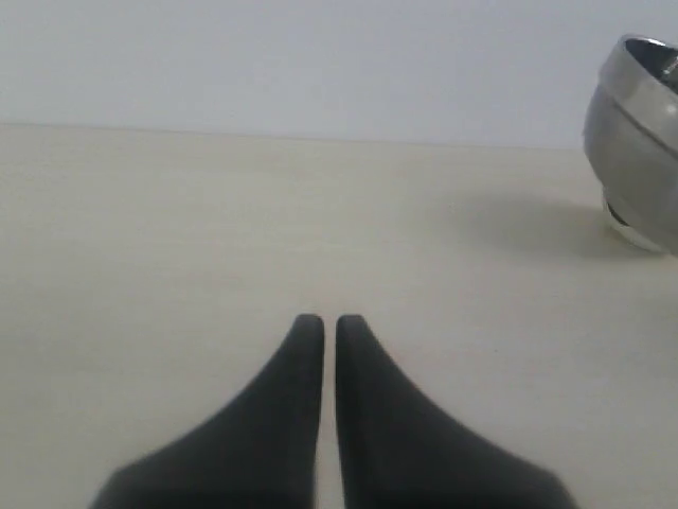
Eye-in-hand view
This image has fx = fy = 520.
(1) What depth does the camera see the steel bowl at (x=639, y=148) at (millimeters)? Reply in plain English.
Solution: 353 millimeters or so.
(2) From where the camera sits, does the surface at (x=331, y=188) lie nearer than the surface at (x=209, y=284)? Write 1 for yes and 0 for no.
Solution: 0
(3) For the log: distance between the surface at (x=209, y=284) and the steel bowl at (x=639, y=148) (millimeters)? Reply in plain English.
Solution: About 331 millimeters, straight-line.
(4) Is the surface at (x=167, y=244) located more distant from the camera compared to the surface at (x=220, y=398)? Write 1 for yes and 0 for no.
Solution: 1
